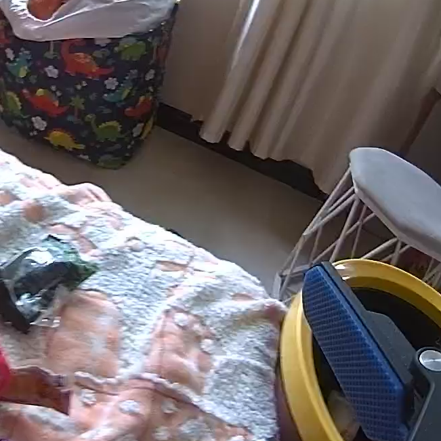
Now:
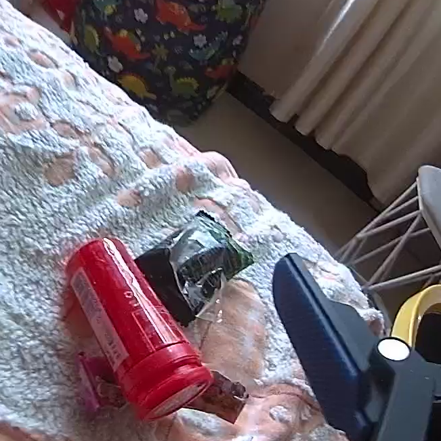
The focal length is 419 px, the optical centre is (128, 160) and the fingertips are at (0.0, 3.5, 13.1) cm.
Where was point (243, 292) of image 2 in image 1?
[93, 301]
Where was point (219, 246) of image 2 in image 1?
[54, 262]
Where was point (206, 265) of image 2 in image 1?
[43, 279]
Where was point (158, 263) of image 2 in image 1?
out of view
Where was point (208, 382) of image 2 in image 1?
[1, 369]
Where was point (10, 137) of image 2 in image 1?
out of view
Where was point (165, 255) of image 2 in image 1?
out of view
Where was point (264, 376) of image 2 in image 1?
[119, 374]
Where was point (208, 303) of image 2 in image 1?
[46, 312]
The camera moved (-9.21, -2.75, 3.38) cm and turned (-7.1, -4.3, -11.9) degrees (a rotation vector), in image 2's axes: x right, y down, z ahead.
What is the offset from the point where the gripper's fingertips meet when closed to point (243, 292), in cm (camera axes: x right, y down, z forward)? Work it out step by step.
Same point in image 1: (93, 301)
Lens distortion: too large to triangulate
Estimated depth ≈ 25.0 cm
Right of the camera ≈ 7.3 cm
Down from the camera ≈ 8.4 cm
From the fingertips = (right, down, depth) - fingertips = (7.3, 8.4, 25.0) - (0.0, 3.5, 13.1) = (7.3, 4.9, 11.9) cm
Would closing now pinch that exact spot? no
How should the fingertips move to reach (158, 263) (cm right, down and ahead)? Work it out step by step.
Same point in image 1: out of view, so can't triangulate
Estimated depth ≈ 22.4 cm
Right of the camera ≈ 1.7 cm
Down from the camera ≈ 5.7 cm
From the fingertips = (right, down, depth) - fingertips = (1.7, 5.7, 22.4) - (0.0, 3.5, 13.1) = (1.7, 2.2, 9.3) cm
Would closing now pinch that exact spot? no
